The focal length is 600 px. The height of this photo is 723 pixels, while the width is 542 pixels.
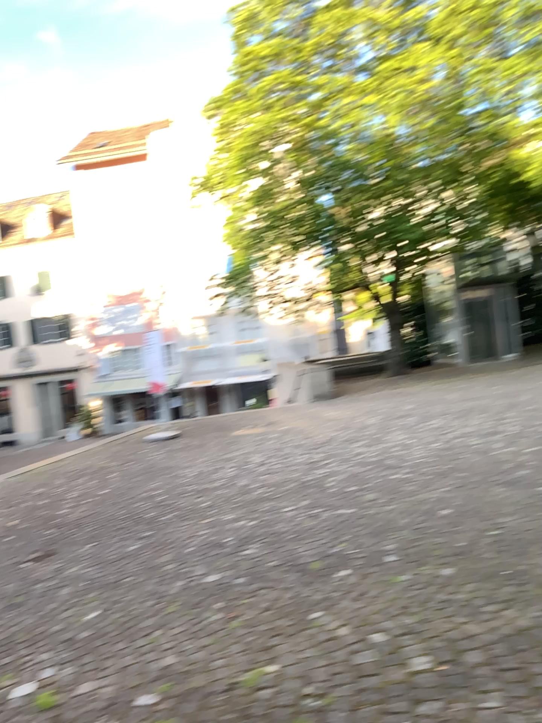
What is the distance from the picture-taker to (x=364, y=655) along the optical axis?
260 cm

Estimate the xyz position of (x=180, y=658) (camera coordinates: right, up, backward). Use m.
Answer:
(-0.42, -1.45, -2.85)

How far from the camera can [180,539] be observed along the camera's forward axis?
191 inches

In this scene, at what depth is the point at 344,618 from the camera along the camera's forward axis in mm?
2992

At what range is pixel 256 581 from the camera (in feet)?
12.1

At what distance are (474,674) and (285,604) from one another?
1.19 meters

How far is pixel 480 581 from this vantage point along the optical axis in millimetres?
3168

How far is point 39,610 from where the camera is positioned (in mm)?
3818

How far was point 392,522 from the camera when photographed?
14.2 feet

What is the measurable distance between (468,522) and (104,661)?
96.4 inches

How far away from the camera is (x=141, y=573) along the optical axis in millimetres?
4242

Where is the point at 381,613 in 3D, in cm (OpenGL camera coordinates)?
(56, -129, -299)

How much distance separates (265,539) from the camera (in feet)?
14.9

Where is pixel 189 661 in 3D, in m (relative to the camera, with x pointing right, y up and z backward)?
(-0.38, -1.44, -2.81)
